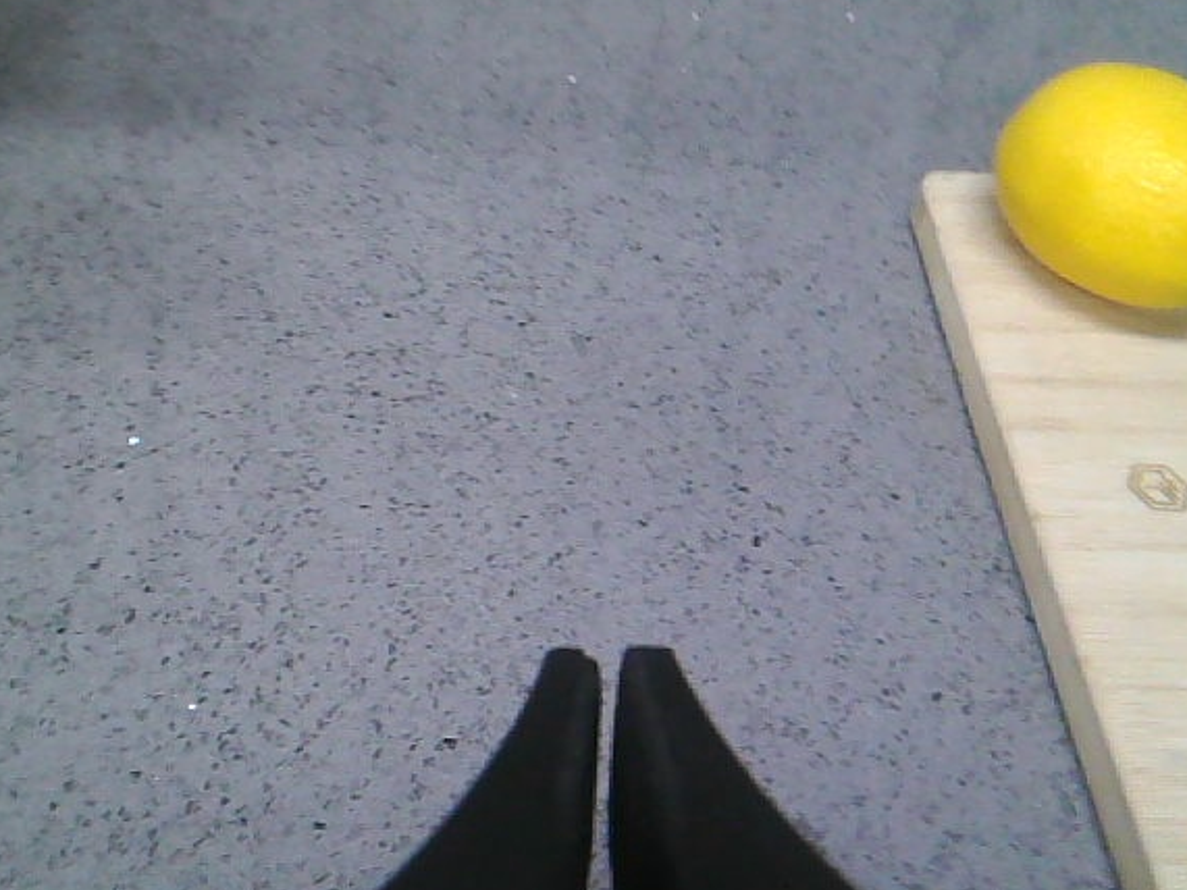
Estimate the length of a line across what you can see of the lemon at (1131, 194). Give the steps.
True size ~ 7.2 cm
Edge pixels: (1131, 65), (1131, 304)
Size in the image = 304 - 65 = 239 px
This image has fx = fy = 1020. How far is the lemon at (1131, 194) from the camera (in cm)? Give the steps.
Distance from the camera = focal length * true size / size in the image = 1020 * 7.2 / 239 = 30.7 cm
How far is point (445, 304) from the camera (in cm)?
34.6
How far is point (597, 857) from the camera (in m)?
0.236
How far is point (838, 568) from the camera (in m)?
0.292
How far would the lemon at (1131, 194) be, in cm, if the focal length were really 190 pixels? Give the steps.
Distance from the camera = focal length * true size / size in the image = 190 * 7.2 / 239 = 5.7 cm
